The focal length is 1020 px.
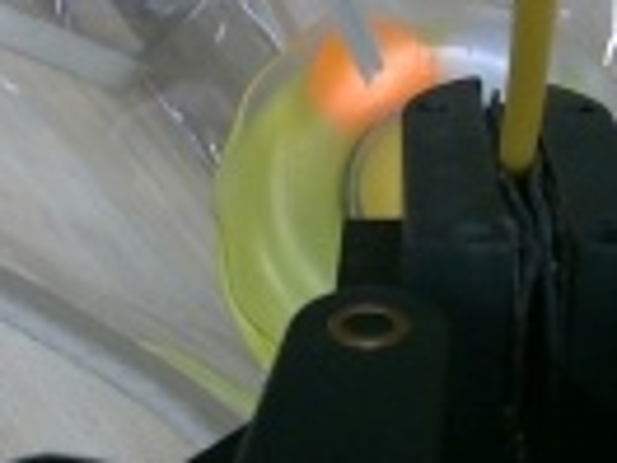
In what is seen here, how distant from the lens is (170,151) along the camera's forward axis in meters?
0.286

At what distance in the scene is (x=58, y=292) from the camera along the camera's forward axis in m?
0.290

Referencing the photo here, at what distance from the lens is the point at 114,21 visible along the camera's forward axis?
0.907ft

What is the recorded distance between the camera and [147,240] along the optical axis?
0.945 ft

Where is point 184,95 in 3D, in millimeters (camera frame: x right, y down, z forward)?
(-34, -38, 285)

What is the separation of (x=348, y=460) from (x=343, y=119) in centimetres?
10.9

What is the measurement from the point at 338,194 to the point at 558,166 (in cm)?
7.6

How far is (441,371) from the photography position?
70 mm

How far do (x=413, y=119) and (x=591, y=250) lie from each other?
40 millimetres

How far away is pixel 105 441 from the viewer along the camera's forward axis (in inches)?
11.47

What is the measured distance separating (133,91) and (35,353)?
7.6 centimetres

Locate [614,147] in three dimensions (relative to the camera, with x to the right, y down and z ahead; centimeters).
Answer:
(3.0, -0.8, 9.5)

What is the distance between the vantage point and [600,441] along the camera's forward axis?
8.2 cm

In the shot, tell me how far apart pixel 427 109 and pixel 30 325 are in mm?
197

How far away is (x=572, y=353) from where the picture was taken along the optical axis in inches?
3.16

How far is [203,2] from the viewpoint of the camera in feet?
0.927

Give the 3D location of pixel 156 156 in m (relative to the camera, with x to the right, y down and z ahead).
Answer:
(-0.041, -0.021, 0.287)
